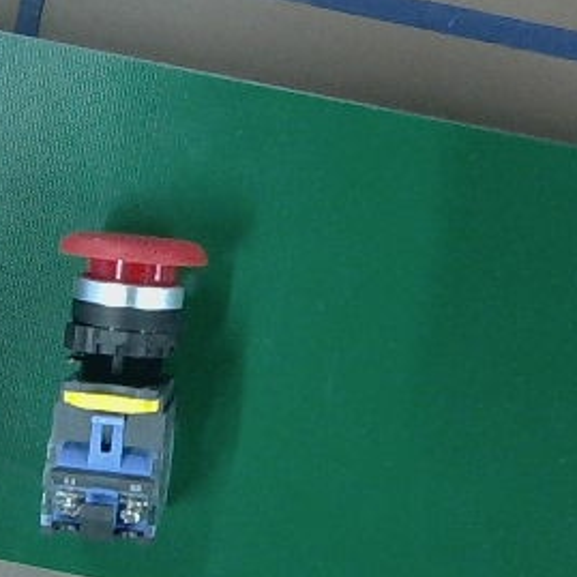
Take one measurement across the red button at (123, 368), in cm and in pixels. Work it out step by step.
True size ~ 8.3 cm
Opposite edges: (108, 538), (135, 234)
Apparent size = sqrt((135 - 108)**2 + (538 - 234)**2) = 305 px
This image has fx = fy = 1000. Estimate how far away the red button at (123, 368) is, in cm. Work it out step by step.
Distance = focal length * true size / apparent size = 1000 * 8.3 / 305 = 27.2 cm
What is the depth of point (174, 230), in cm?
28.7
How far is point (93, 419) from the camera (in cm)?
26.8
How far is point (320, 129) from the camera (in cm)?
28.2
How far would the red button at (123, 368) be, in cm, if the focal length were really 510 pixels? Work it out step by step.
Distance = focal length * true size / apparent size = 510 * 8.3 / 305 = 13.9 cm
